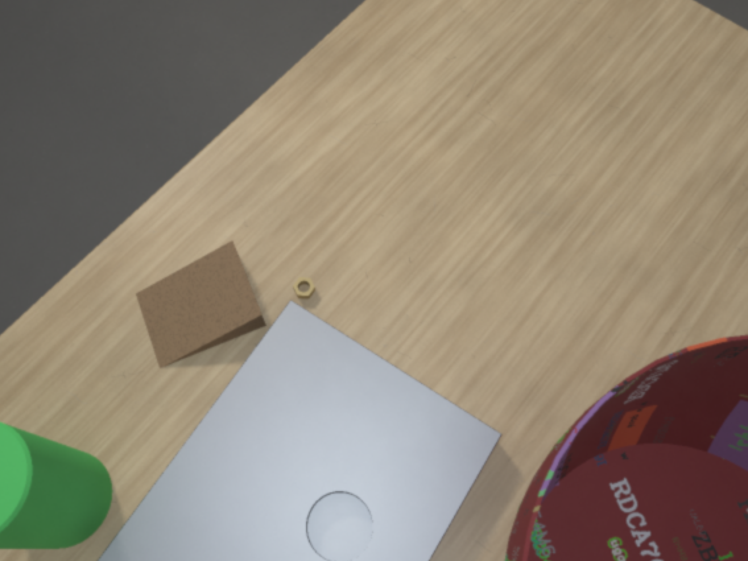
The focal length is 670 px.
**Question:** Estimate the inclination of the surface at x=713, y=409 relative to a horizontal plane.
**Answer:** 76°.

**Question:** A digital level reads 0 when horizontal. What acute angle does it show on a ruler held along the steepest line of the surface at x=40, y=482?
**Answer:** 90°.

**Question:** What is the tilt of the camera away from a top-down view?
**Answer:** 22°.

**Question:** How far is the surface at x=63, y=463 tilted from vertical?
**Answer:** 0°.

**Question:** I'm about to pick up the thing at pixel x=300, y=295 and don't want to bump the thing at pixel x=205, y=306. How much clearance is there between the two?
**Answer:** 1.9 cm.

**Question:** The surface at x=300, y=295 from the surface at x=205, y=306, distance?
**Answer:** 4.7 cm.

